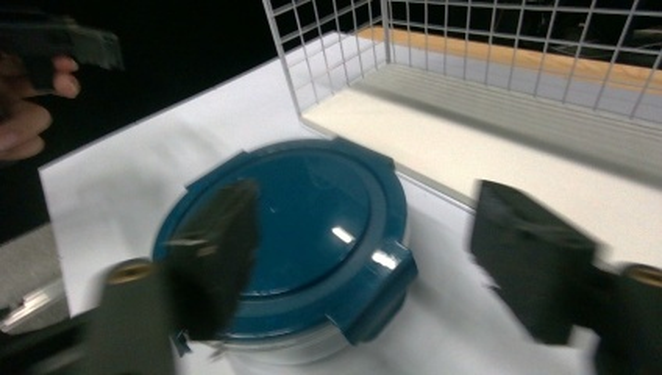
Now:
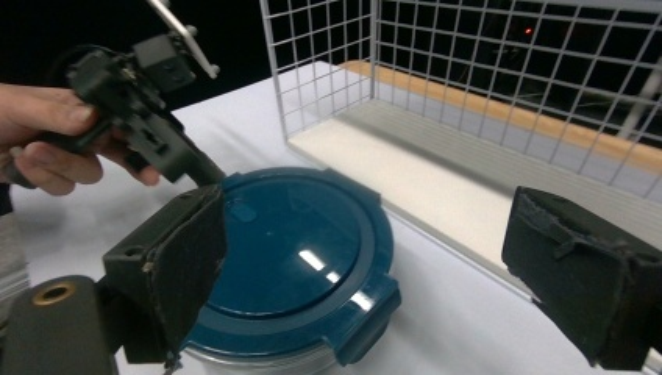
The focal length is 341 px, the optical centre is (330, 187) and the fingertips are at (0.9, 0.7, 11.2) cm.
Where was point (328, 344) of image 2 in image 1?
[334, 323]
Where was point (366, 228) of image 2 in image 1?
[376, 195]
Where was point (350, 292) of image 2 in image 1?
[360, 265]
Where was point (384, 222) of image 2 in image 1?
[397, 187]
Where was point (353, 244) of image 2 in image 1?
[363, 213]
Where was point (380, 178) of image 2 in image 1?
[398, 145]
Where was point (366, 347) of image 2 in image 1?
[382, 322]
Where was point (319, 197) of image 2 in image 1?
[328, 168]
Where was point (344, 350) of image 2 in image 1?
[354, 328]
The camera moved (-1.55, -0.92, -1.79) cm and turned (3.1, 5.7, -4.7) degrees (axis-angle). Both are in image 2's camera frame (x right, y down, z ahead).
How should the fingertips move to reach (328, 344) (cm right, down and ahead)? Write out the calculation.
Match in image 1: (334, 323)
Lens distortion: small
With the camera's turn undone = (334, 323) rotated by (-3.1, -5.7, 4.7) degrees = (287, 344)
Shift in x = 287 - 328 = -41 px
Pixels from centre = 287 - 330 = -43 px
Depth = (focal length * move right - pixels from centre * move ahead) / shift = (341 * (-1.55) - (-43) * (-1.79)) / (-41) = (-528.55 - 76.97) / (-41) = -605.52 / (-41) = 14.8 cm
Right of the camera = (x - centre x) * depth / focal length = (328 - 330) * 14.8 / 341 = -0.1 cm
Down from the camera = (y - centre y) * depth / focal length = (344 - 187) * 14.8 / 341 = 6.8 cm
Offset = (right, down, depth) - fingertips = (-0.1, 6.8, 14.8) - (0.9, 0.7, 11.2) = (-1.0, 6.1, 3.6) cm
If I closed now, would that point be between the fingertips? no
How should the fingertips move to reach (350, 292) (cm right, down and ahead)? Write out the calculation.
Match in image 1: (360, 265)
Lens distortion: small
With the camera's turn undone = (360, 265) rotated by (-3.1, -5.7, 4.7) degrees = (319, 285)
Shift in x = 319 - 350 = -31 px
Pixels from centre = 319 - 330 = -11 px
Depth = (focal length * move right - pixels from centre * move ahead) / shift = (341 * (-1.55) - (-11) * (-1.79)) / (-31) = (-528.55 - 19.69) / (-31) = -548.24 / (-31) = 17.7 cm
Right of the camera = (x - centre x) * depth / focal length = (350 - 330) * 17.7 / 341 = 1.0 cm
Down from the camera = (y - centre y) * depth / focal length = (292 - 187) * 17.7 / 341 = 5.5 cm
Offset = (right, down, depth) - fingertips = (1.0, 5.5, 17.7) - (0.9, 0.7, 11.2) = (0.1, 4.8, 6.5) cm
If I closed now, would that point be between the fingertips? no
